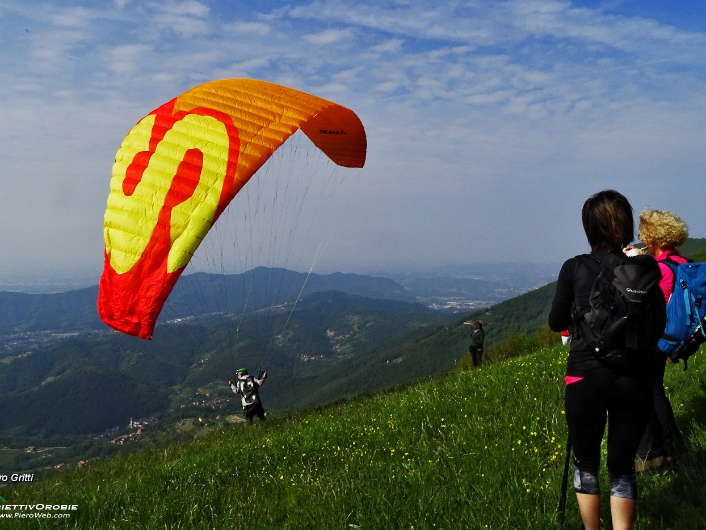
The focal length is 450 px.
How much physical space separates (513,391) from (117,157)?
8.70 metres

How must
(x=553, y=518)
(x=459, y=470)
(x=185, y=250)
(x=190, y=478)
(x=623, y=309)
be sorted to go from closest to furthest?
(x=623, y=309) < (x=553, y=518) < (x=459, y=470) < (x=190, y=478) < (x=185, y=250)

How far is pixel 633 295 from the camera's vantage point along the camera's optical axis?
9.50ft

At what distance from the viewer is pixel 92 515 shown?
5444 millimetres

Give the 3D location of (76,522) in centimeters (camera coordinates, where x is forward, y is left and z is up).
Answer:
(521, 325, -301)

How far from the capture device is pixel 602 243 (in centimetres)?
318

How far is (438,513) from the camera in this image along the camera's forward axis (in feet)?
13.6

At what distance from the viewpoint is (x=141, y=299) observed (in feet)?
25.7

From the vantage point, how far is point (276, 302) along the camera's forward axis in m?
17.4

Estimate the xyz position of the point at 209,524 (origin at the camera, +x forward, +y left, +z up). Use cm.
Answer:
(495, 158, -284)

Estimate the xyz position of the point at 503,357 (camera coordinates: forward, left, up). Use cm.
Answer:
(2011, -653, -400)

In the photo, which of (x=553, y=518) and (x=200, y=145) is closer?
(x=553, y=518)

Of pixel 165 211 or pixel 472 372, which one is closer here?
pixel 165 211

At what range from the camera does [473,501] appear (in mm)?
4212

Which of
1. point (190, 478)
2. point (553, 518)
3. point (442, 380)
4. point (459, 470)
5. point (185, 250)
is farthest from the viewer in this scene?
point (442, 380)

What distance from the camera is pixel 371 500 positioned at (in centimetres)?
457

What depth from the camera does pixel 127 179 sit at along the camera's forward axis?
8888 mm

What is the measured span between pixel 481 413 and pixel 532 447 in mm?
1229

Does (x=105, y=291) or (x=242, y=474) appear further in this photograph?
(x=105, y=291)

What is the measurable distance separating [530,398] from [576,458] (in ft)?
10.5

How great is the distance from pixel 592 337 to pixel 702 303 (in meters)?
1.43

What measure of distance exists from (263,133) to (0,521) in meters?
7.29

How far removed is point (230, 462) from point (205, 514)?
1.84 m
